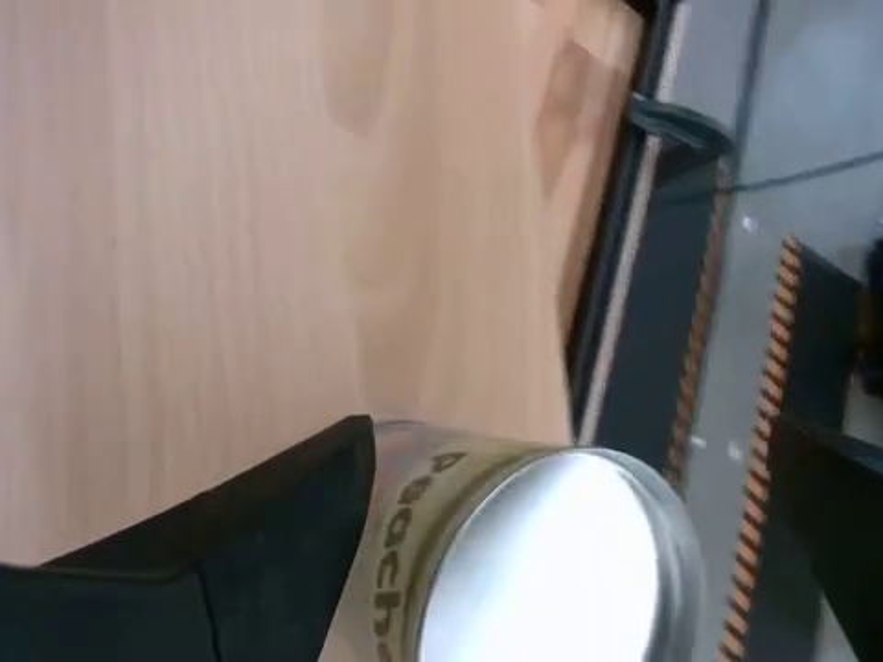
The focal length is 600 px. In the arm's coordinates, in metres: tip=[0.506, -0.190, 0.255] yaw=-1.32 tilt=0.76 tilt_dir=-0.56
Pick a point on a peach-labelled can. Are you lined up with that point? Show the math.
Peach-labelled can: at (530, 563)
Going straight down, the gripper lands at: (525, 434)
Error right in the picture ≈ -0.001 m
Error up in the picture ≈ -0.025 m
Picture right, in the arm's axes = (cos(yaw), sin(yaw)) = (cos(-1.32), sin(-1.32)) = (0.248, -0.969)
Picture up, in the arm's axes = (-sin(yaw), cos(yaw)) = (0.969, 0.248)
Move = error right * picture right + error up * picture up = -0.001 * (0.248, -0.969) + (-0.025) * (0.969, 0.248) = (-0.024, -0.005) m
Goal = tip + move = (0.506, -0.190) + (-0.024, -0.005) = (0.482, -0.195) m
Distance to move = sqrt((-0.024)^2 + (-0.005)^2) = 0.025 m
Lined up (within 0.02 m)? 0.025 >= 0.02, so no
